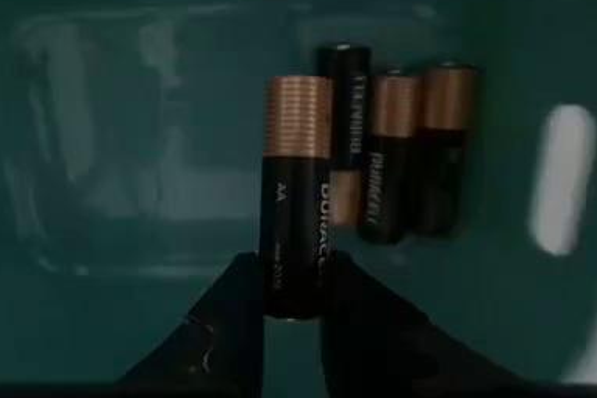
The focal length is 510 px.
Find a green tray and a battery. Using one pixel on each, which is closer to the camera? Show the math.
Green tray: at (62, 72), depth ≈ 14.5 cm
Battery: at (294, 243), depth ≈ 9.4 cm
Comparison: 9.4 < 14.5
Closer to the camera: battery
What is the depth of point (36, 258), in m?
0.156
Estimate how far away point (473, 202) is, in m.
0.136
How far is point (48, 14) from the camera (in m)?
0.141
